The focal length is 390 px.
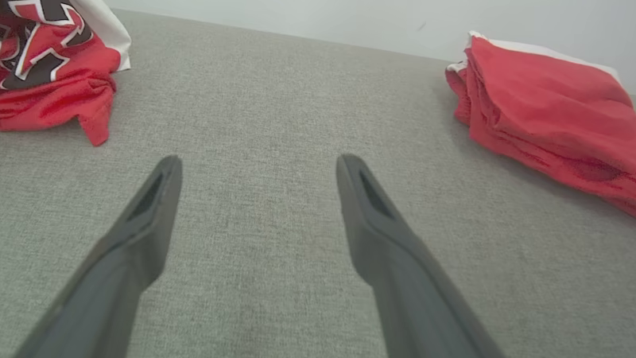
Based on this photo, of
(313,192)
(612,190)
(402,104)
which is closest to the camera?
(313,192)

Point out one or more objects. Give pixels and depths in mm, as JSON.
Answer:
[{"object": "folded garment", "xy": [564, 123], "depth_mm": 312}]

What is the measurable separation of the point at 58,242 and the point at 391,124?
24.9 cm

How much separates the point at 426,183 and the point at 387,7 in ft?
1.490

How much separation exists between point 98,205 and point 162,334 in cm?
8.1

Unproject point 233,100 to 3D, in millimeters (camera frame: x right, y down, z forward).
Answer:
(-66, -62, 295)

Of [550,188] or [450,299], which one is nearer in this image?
[450,299]

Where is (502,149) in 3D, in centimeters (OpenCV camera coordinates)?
(13.5, -2.2, 30.6)

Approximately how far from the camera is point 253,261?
20.2cm

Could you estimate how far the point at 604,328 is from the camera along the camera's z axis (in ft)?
0.766

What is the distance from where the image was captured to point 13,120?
0.211m

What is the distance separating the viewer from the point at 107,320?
0.202ft

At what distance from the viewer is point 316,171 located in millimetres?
257

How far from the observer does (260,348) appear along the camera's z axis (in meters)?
0.177

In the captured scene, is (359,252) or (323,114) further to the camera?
(323,114)

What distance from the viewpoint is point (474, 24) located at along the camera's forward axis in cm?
66.6

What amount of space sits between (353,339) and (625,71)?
2.670ft

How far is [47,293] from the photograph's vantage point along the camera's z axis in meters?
0.163
